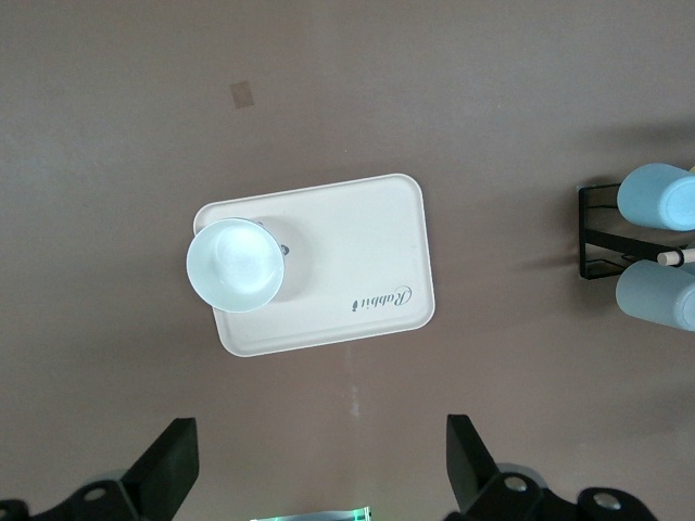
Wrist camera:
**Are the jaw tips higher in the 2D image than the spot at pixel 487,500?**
Yes

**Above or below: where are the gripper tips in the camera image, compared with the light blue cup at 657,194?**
Below

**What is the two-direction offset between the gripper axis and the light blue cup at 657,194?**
Right: 33.1 cm, up: 11.2 cm

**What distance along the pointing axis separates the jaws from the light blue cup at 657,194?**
About 28.3 cm

